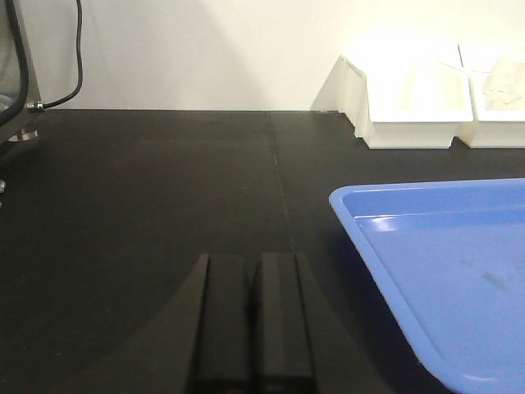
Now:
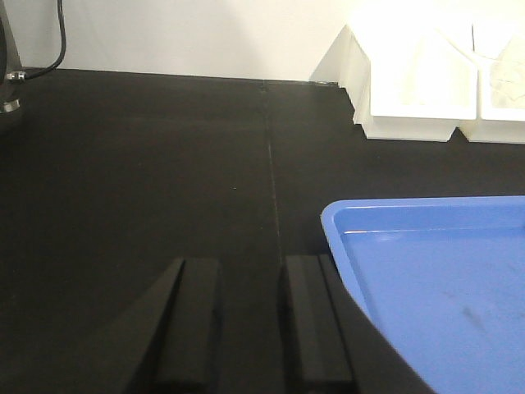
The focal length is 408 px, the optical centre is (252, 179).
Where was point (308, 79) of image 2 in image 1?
[308, 108]
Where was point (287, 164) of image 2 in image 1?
[293, 169]
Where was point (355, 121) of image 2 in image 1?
[357, 135]
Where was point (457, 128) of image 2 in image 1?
[456, 137]
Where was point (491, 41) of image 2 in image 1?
[479, 64]
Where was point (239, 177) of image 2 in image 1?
[247, 180]
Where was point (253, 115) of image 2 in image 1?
[258, 135]
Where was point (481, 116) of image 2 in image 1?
[478, 119]
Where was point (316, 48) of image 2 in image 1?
[314, 78]
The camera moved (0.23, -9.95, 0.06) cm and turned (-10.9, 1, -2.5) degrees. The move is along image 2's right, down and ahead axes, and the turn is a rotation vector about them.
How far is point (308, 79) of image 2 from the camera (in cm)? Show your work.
In image 1: (308, 108)
Lens distortion: small
With the camera's turn undone = (308, 108) rotated by (10.9, -1, 2.5) degrees = (308, 27)
Disparity in y = 27 - 79 = -52 px
Pixels from centre = 27 - 179 = -152 px
Depth = (focal length × move down - pixels from centre × move ahead) / disparity = (408 × (-9.95) - (-152) × 0.06) / (-52) = (-4059.6 - (-9.12)) / (-52) = -4050.48 / (-52) = 77.9 cm
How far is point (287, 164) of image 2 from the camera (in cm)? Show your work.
In image 1: (293, 169)
Lens distortion: small
With the camera's turn undone = (293, 169) rotated by (10.9, -1, 2.5) degrees = (289, 92)
Disparity in y = 92 - 164 = -72 px
Pixels from centre = 92 - 179 = -87 px
Depth = (focal length × move down - pixels from centre × move ahead) / disparity = (408 × (-9.95) - (-87) × 0.06) / (-72) = (-4059.6 - (-5.22)) / (-72) = -4054.38 / (-72) = 56.3 cm
